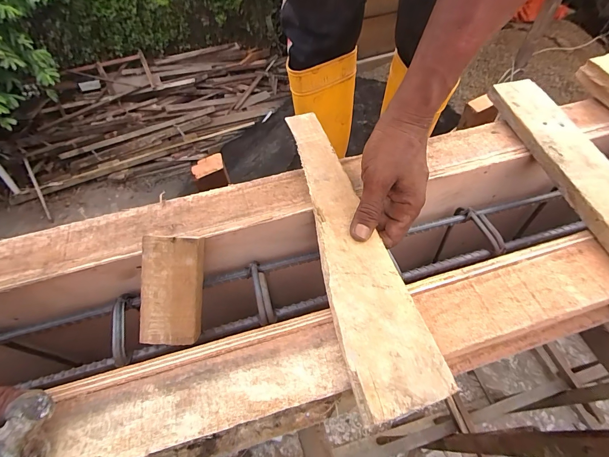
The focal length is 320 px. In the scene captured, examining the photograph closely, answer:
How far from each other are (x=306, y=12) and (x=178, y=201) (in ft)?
0.990

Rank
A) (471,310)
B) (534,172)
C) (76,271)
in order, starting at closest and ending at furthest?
(471,310) < (76,271) < (534,172)

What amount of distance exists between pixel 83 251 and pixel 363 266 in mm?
283

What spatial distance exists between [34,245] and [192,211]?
0.537ft

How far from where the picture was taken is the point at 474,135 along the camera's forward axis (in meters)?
0.407

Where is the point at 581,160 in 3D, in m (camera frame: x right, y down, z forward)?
(0.305, -0.075, 0.348)

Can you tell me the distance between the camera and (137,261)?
1.079ft

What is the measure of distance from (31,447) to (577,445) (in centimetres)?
99.2

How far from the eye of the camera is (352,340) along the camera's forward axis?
251 mm

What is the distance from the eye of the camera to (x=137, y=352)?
1.038ft

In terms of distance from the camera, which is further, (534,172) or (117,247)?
(534,172)

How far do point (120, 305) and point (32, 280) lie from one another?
0.080m

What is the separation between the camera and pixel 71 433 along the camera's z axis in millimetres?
235

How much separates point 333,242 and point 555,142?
0.294 m

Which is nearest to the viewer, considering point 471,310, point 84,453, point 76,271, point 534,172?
point 84,453

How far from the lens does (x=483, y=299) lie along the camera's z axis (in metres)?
0.288

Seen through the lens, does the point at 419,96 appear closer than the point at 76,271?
Yes

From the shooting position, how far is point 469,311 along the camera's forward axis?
0.282 metres

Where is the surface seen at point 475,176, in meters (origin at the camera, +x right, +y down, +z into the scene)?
(0.211, -0.064, 0.388)

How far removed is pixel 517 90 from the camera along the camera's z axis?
418mm

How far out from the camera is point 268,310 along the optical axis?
332 millimetres

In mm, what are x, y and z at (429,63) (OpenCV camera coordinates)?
(102, -134, 257)

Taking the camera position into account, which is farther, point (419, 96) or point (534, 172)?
point (534, 172)
